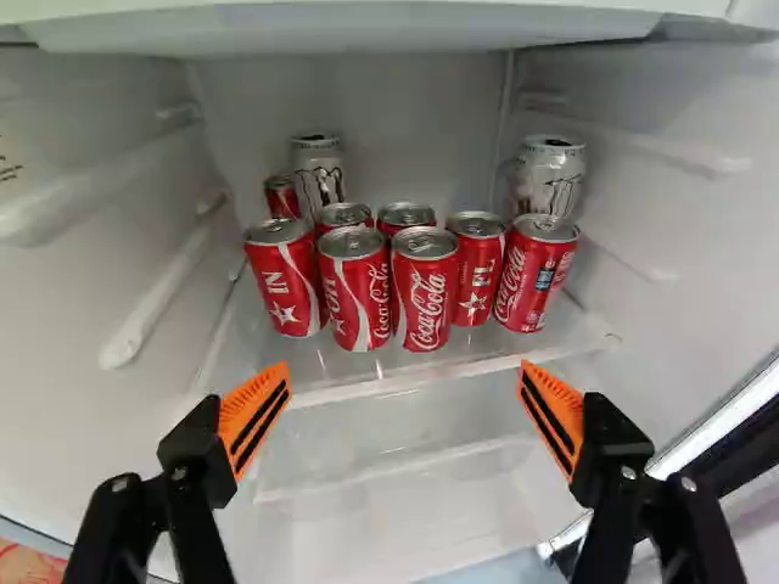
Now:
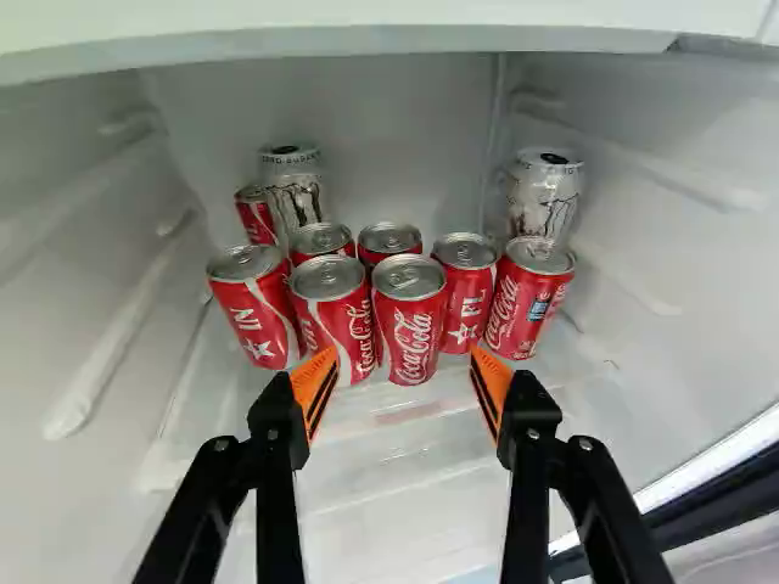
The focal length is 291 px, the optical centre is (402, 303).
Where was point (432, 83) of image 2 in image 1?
[445, 83]
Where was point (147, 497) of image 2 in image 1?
hidden
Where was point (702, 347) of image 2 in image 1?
[700, 309]
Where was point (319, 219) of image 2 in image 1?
[341, 201]
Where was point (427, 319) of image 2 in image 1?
[442, 280]
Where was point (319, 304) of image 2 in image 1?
[344, 264]
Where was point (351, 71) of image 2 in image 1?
[372, 71]
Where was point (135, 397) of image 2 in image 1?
[174, 348]
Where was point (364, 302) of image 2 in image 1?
[384, 265]
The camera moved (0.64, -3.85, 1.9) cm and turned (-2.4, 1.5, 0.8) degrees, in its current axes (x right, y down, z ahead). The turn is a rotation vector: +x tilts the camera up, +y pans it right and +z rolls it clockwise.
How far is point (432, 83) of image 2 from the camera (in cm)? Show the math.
Same point in image 1: (445, 83)
Lens distortion: small
Corrected for the turn = (445, 83) rotated by (2.4, -1.5, -0.8) degrees = (435, 63)
Disparity in y = 63 - 83 = -20 px
Pixels from centre = 63 - 303 = -240 px
Depth = (focal length * move down - pixels from centre * move ahead) / disparity = (291 * (-3.85) - (-240) * 1.9) / (-20) = (-1120.35 - (-456)) / (-20) = -664.35 / (-20) = 33.2 cm
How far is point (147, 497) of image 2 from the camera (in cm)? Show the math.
Same point in image 1: hidden, so can't triangulate
Depth by eye: about 19.7 cm
